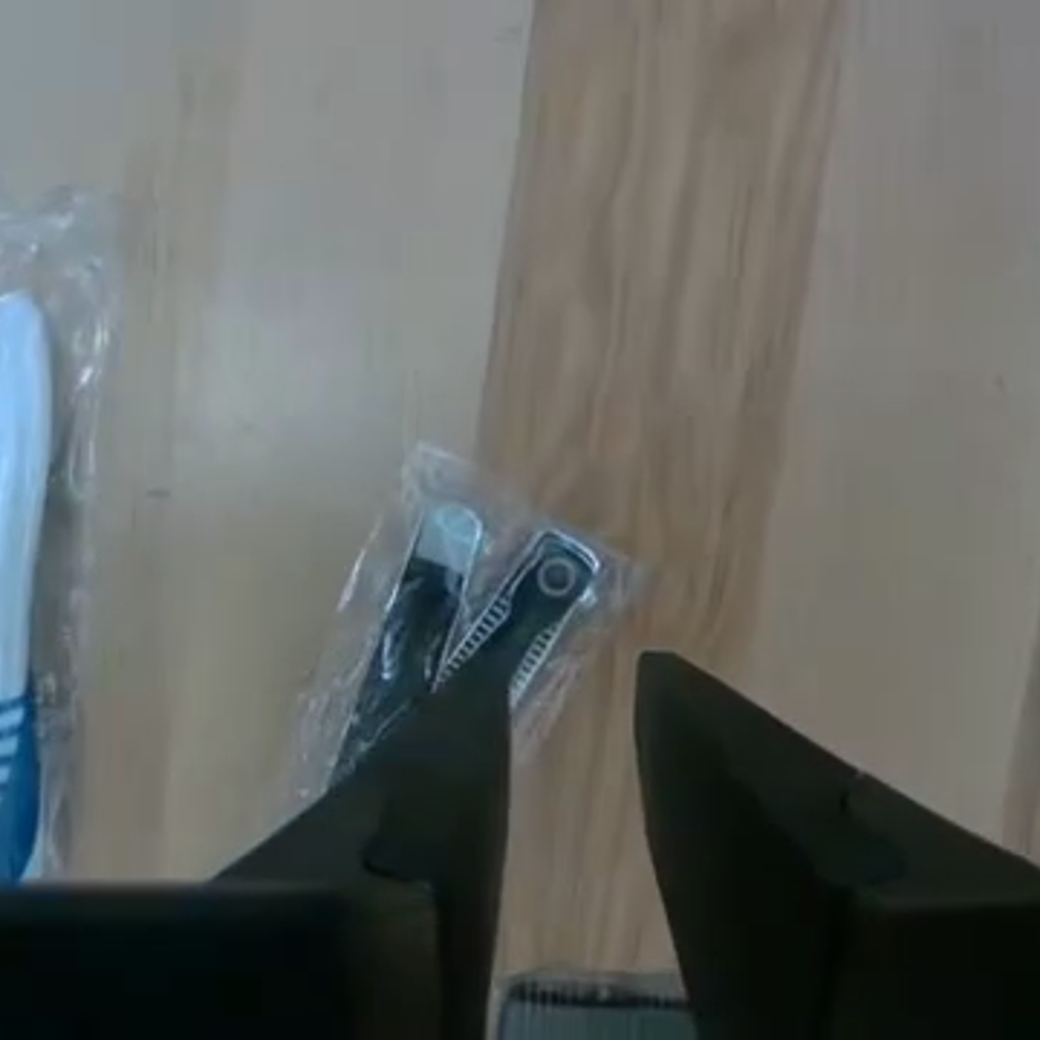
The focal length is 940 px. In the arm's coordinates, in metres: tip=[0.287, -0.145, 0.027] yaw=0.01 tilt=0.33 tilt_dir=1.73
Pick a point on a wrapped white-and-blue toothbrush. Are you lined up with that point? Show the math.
Wrapped white-and-blue toothbrush: at (4, 564)
Spot straight below the gripper: (578, 645)
Error right in the image ≈ -0.088 m
Error up in the image ≈ 0.014 m
Image right, in the arm's axes = (cos(yaw), sin(yaw)) = (cos(0.01), sin(0.01)) = (1.000, 0.010)
Image up, in the arm's axes = (-sin(yaw), cos(yaw)) = (-0.010, 1.000)
Move = error right × image right + error up × image up = -0.088 × (1.000, 0.010) + 0.014 × (-0.010, 1.000) = (-0.088, 0.013) m
New position = tip + move = (0.287, -0.145) + (-0.088, 0.013) = (0.199, -0.132) m
Length of the move = √((-0.088)² + 0.013²) = 0.089 m
Lined up (within 0.02 m)? 0.089 ≥ 0.02, so no
